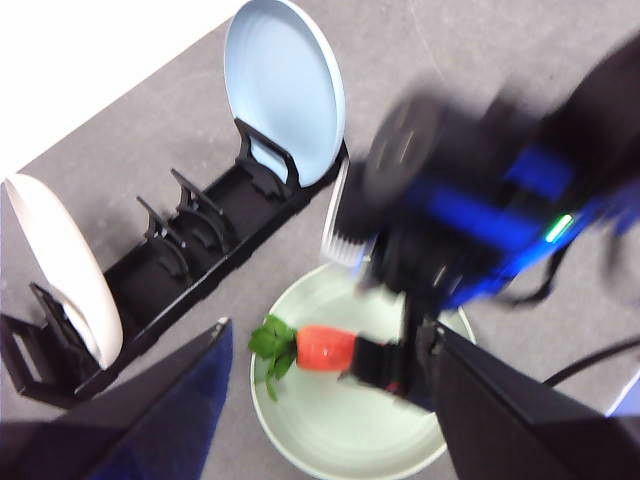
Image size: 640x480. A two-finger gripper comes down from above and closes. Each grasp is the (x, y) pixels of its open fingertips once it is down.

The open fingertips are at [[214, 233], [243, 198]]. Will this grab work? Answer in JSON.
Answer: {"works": false, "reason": "off_balance"}

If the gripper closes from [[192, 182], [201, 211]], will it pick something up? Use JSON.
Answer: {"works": false, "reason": "finger_hits_object"}

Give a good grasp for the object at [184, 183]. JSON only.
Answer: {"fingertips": [[194, 210], [212, 193]]}

